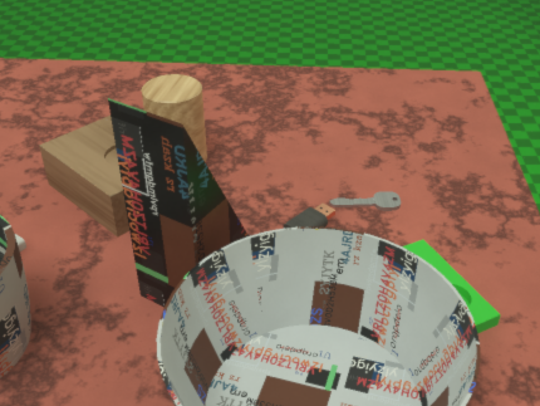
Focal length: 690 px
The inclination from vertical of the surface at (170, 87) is 90°.
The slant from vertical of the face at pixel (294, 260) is 14°.
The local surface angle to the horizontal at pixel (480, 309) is 0°.
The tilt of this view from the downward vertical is 53°.
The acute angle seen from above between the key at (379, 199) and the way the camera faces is 87°.
